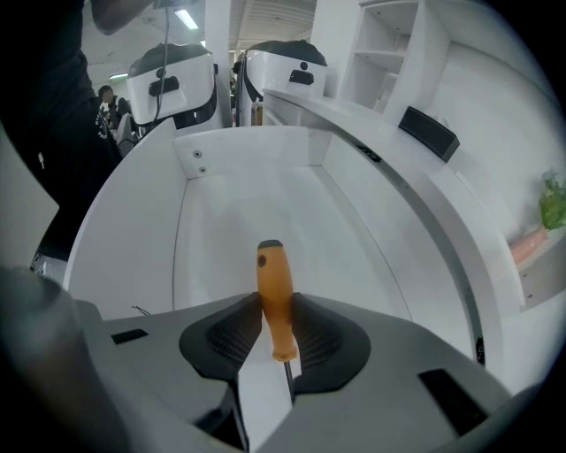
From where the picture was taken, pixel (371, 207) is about 6.9 in away.
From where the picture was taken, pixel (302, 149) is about 9.2 in away.
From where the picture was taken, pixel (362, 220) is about 7.8 in away.
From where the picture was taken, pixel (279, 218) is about 7.5 in away.
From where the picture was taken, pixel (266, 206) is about 7.9 in away.
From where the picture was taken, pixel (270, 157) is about 9.1 in away.
